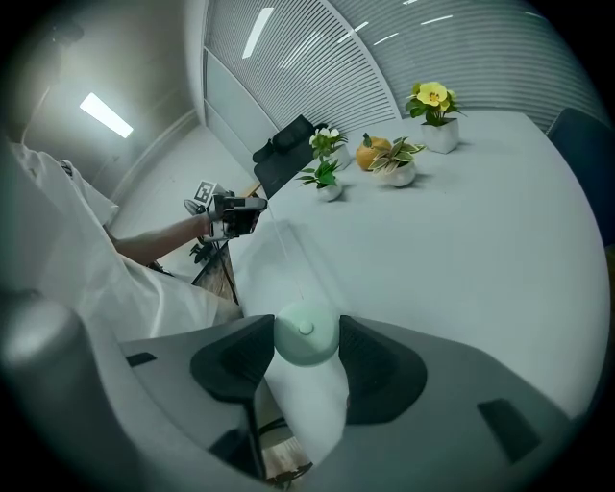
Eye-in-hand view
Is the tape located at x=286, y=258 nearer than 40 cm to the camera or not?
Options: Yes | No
Yes
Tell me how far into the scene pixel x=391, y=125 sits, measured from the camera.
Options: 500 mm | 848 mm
500 mm
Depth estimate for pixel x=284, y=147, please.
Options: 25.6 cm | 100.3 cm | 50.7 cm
100.3 cm
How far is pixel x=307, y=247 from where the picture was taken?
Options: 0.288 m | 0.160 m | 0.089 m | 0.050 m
0.288 m
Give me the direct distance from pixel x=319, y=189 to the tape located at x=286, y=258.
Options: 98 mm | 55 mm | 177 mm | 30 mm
177 mm
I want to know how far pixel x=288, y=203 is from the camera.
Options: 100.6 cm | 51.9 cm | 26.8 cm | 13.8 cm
51.9 cm
